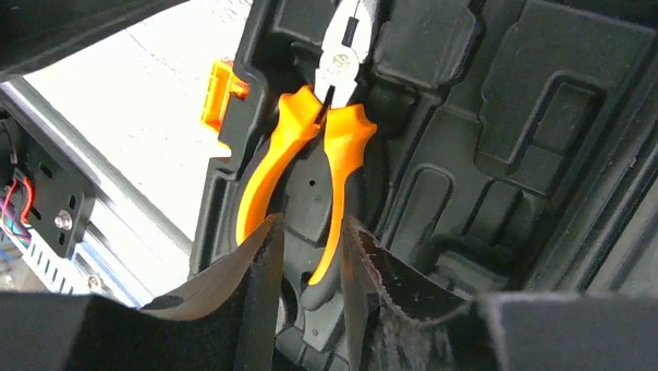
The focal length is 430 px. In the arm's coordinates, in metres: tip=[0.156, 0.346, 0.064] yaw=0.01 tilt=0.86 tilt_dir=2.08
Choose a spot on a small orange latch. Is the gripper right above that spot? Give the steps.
Small orange latch: pixel (218, 91)
Where the gripper would land: (348, 207)
Error right in the picture ≈ -0.085 m
Error up in the picture ≈ 0.050 m
Picture right, in the arm's axes = (cos(yaw), sin(yaw)) = (cos(0.01), sin(0.01)) = (1.000, 0.010)
Picture up, in the arm's axes = (-sin(yaw), cos(yaw)) = (-0.010, 1.000)
Move = error right · picture right + error up · picture up = -0.085 · (1.000, 0.010) + 0.050 · (-0.010, 1.000) = (-0.086, 0.049) m
New position = tip + move = (0.156, 0.346) + (-0.086, 0.049) = (0.070, 0.395) m
Distance to move = √((-0.086)² + 0.049²) = 0.099 m
Lined up (within 0.02 m)? 0.099 ≥ 0.02, so no
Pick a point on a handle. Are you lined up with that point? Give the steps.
Handle: pixel (349, 131)
Where the gripper would land: (348, 207)
Error right in the picture ≈ 0.002 m
Error up in the picture ≈ 0.031 m
Picture right, in the arm's axes = (cos(yaw), sin(yaw)) = (cos(0.01), sin(0.01)) = (1.000, 0.010)
Picture up, in the arm's axes = (-sin(yaw), cos(yaw)) = (-0.010, 1.000)
Move = error right · picture right + error up · picture up = 0.002 · (1.000, 0.010) + 0.031 · (-0.010, 1.000) = (0.002, 0.031) m
New position = tip + move = (0.156, 0.346) + (0.002, 0.031) = (0.158, 0.377) m
Distance to move = √(0.002² + 0.031²) = 0.031 m
Lined up (within 0.02 m)? 0.031 ≥ 0.02, so no
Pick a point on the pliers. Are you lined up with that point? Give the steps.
Pliers: pixel (311, 109)
Where the gripper would land: (348, 207)
Error right in the picture ≈ -0.013 m
Error up in the picture ≈ 0.040 m
Picture right, in the arm's axes = (cos(yaw), sin(yaw)) = (cos(0.01), sin(0.01)) = (1.000, 0.010)
Picture up, in the arm's axes = (-sin(yaw), cos(yaw)) = (-0.010, 1.000)
Move = error right · picture right + error up · picture up = -0.013 · (1.000, 0.010) + 0.040 · (-0.010, 1.000) = (-0.013, 0.040) m
New position = tip + move = (0.156, 0.346) + (-0.013, 0.040) = (0.143, 0.386) m
Distance to move = √((-0.013)² + 0.040²) = 0.042 m
Lined up (within 0.02 m)? 0.042 ≥ 0.02, so no
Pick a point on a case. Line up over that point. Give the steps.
Case: pixel (509, 87)
Where the gripper would land: (348, 207)
Error right in the picture ≈ 0.058 m
Error up in the picture ≈ 0.046 m
Picture right, in the arm's axes = (cos(yaw), sin(yaw)) = (cos(0.01), sin(0.01)) = (1.000, 0.010)
Picture up, in the arm's axes = (-sin(yaw), cos(yaw)) = (-0.010, 1.000)
Move = error right · picture right + error up · picture up = 0.058 · (1.000, 0.010) + 0.046 · (-0.010, 1.000) = (0.058, 0.047) m
New position = tip + move = (0.156, 0.346) + (0.058, 0.047) = (0.214, 0.393) m
Distance to move = √(0.058² + 0.047²) = 0.075 m
Lined up already (within 0.02 m)? 0.075 ≥ 0.02, so no
